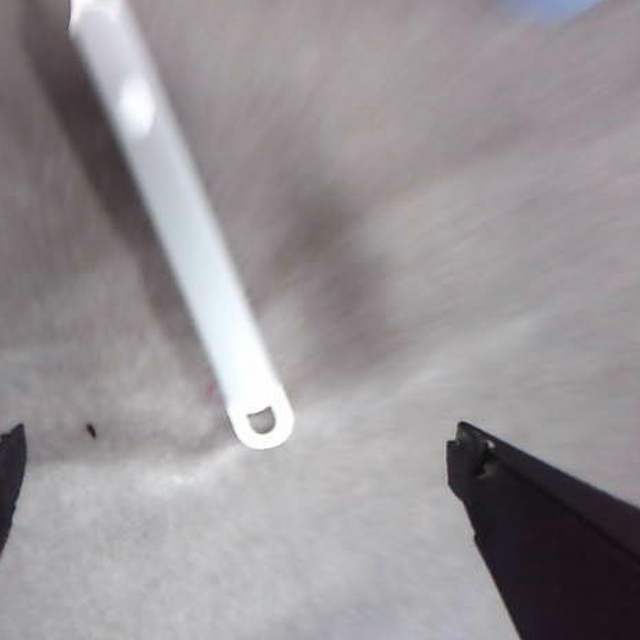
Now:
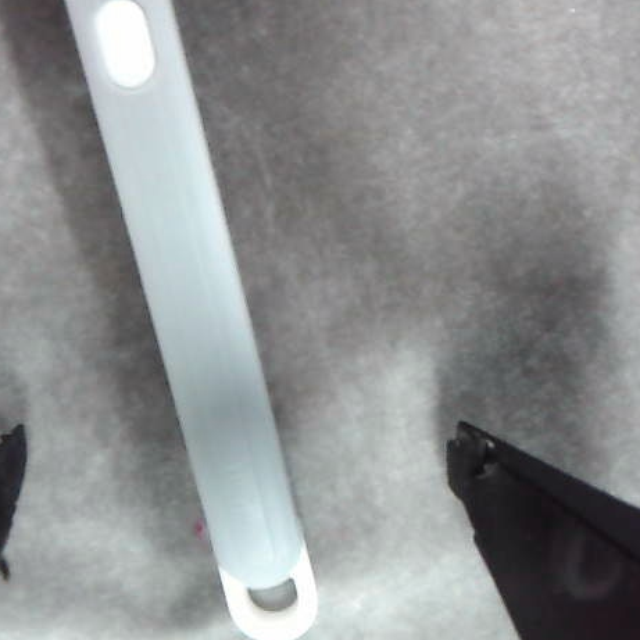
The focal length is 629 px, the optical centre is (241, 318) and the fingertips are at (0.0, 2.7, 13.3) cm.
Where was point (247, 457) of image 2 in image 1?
[237, 331]
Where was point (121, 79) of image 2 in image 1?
[137, 136]
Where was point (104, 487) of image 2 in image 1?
[150, 371]
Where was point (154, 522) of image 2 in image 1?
[184, 389]
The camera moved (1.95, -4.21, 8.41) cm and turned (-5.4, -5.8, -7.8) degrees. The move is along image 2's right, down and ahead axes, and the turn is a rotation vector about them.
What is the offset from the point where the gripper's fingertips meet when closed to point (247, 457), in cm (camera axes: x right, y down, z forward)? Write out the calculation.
Same point in image 1: (237, 331)
Lens distortion: small
Without the rotation = (237, 331) rotated by (5.4, 5.8, 7.8) degrees = (303, 275)
Disparity in y = 275 - 457 = -182 px
Pixels from centre = 275 - 318 = -43 px
Depth = (focal length * move down - pixels from centre * move ahead) / disparity = (629 * (-4.21) - (-43) * 8.41) / (-182) = (-2648.09 - (-361.63)) / (-182) = -2286.46 / (-182) = 12.6 cm
Right of the camera = (x - centre x) * depth / focal length = (247 - 241) * 12.6 / 629 = 0.1 cm
Down from the camera = (y - centre y) * depth / focal length = (457 - 318) * 12.6 / 629 = 2.8 cm
From the fingertips = (right, down, depth) - fingertips = (0.1, 2.8, 12.6) - (0.0, 2.7, 13.3) = (0.1, 0.1, -0.7) cm
Between the fingers? yes
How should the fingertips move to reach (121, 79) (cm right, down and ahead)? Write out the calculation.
Same point in image 1: (137, 136)
Lens distortion: small
Without the rotation = (137, 136) rotated by (5.4, 5.8, 7.8) degrees = (229, 63)
Disparity in x = 229 - 121 = 108 px
Pixels from centre = 229 - 241 = -12 px
Depth = (focal length * move right - pixels from centre * move ahead) / disparity = (629 * 1.95 - (-12) * 8.41) / 108 = (1226.55 - (-100.92)) / 108 = 1327.47 / 108 = 12.3 cm
Right of the camera = (x - centre x) * depth / focal length = (121 - 241) * 12.3 / 629 = -2.3 cm
Down from the camera = (y - centre y) * depth / focal length = (79 - 318) * 12.3 / 629 = -4.7 cm
From the fingertips = (right, down, depth) - fingertips = (-2.3, -4.7, 12.3) - (0.0, 2.7, 13.3) = (-2.3, -7.4, -1.0) cm
Between the fingers? no
